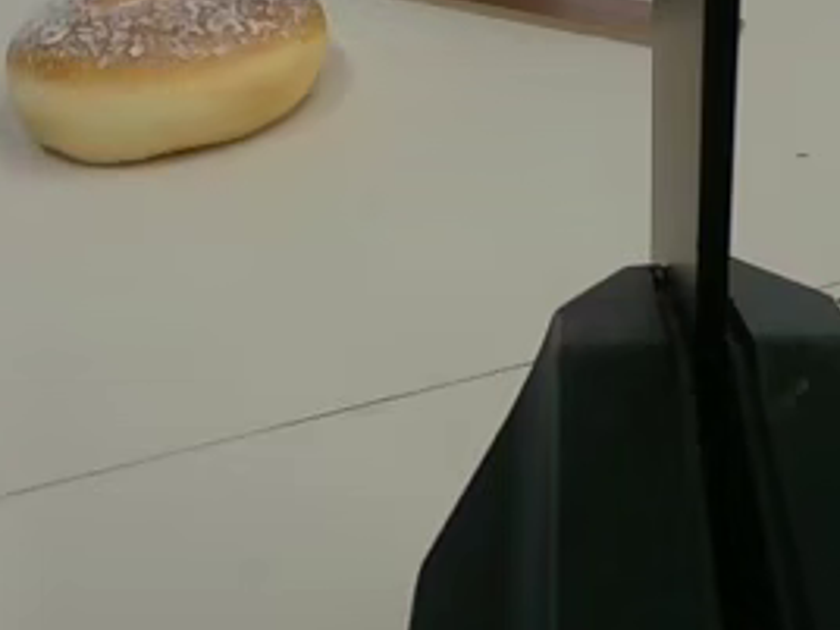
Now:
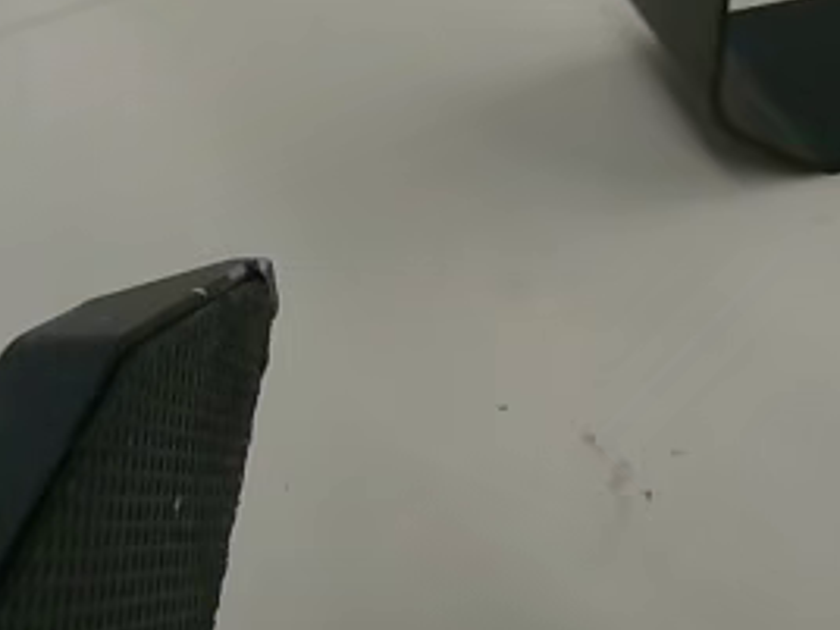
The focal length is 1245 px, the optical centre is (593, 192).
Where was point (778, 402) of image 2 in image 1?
out of view
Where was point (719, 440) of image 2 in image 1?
out of view
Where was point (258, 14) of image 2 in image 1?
[163, 565]
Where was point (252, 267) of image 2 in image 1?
on the gripper
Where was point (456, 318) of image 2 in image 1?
out of view
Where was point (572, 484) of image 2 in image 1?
out of view
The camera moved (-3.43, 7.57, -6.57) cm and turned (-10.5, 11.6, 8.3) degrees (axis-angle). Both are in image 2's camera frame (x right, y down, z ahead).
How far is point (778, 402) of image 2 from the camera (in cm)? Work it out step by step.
Same point in image 1: out of view, so can't triangulate
Depth by eye ≈ 17.9 cm
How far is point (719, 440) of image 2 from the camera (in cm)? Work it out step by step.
Same point in image 1: out of view, so can't triangulate
Depth by eye ≈ 17.4 cm
